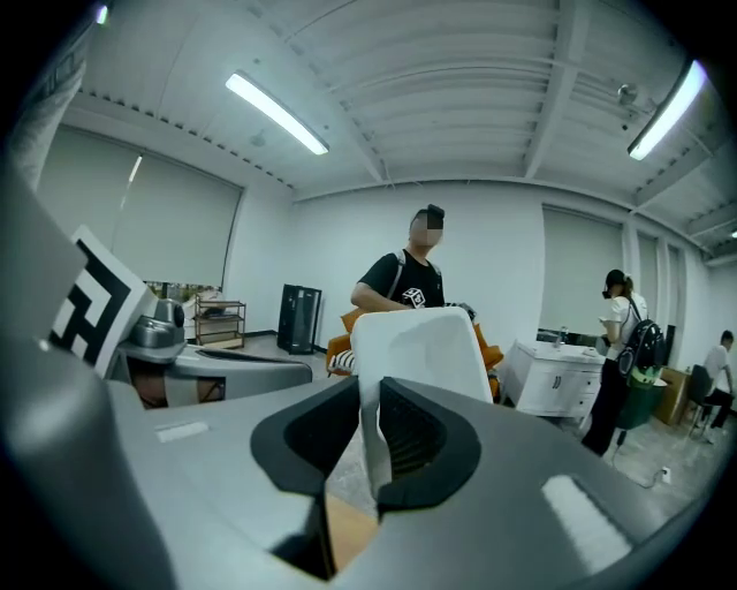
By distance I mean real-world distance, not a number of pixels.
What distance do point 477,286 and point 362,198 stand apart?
2034 millimetres

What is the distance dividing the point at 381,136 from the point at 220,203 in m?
2.52

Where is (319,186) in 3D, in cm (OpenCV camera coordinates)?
(-90.5, -186.2, 270.9)

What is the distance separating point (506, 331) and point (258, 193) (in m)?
4.09

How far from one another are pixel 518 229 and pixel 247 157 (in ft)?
12.65

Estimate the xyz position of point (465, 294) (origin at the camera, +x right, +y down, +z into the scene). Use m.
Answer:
(1.087, 0.024, 1.859)

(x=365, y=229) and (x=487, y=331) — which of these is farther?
(x=365, y=229)

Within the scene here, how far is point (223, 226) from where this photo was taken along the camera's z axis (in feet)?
7.13

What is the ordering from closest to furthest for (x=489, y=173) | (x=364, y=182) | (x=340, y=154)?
(x=489, y=173) → (x=340, y=154) → (x=364, y=182)

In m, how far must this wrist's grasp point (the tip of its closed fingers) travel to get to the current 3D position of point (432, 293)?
0.89

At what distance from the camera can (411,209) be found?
2154mm

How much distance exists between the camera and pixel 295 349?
96.48 inches

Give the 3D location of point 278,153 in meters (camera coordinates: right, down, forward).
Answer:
(-1.319, -1.962, 1.905)

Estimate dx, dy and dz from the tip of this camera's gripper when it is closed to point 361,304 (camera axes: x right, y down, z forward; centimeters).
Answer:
(-3.9, 0.3, 67.1)

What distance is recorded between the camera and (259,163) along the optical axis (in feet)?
6.85

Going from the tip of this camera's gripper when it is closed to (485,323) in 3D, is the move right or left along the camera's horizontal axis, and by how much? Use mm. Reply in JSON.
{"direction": "right", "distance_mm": 1299}

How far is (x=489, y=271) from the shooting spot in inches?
68.76

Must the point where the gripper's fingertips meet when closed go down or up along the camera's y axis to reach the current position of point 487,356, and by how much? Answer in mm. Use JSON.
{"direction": "down", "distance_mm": 503}

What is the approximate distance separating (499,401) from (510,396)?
0.28 meters

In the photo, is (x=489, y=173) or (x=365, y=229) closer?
(x=489, y=173)

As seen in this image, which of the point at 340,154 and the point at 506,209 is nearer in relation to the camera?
the point at 506,209

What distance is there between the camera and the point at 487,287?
1.75 metres

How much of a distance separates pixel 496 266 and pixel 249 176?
378.5 centimetres

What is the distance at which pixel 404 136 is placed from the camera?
4.987 ft

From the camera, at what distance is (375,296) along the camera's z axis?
76.8 centimetres

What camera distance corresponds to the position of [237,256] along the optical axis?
7.762 feet

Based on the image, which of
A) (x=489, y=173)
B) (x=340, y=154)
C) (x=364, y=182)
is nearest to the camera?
(x=489, y=173)
